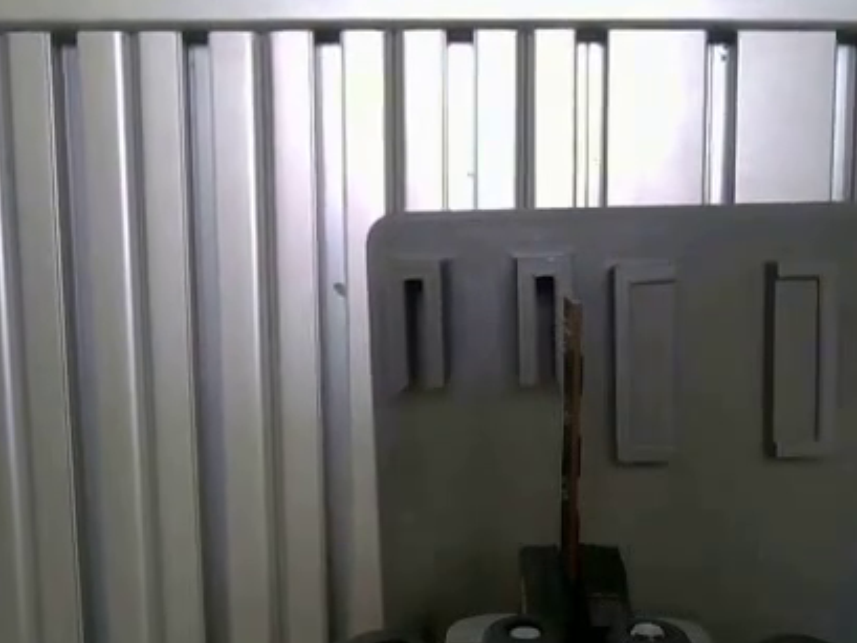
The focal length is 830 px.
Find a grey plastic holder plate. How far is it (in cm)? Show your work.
Pixel: (767, 451)
Edge pixels: (707, 208), (714, 633)
Apparent size = sqrt((714 - 707)^2 + (633 - 208)^2) = 425 px
True size ≈ 13.2 cm
Depth = focal length * true size / apparent size = 830 * 13.2 / 425 = 25.8 cm
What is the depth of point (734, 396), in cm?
25.1
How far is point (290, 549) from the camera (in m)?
0.26
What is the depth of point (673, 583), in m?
0.26
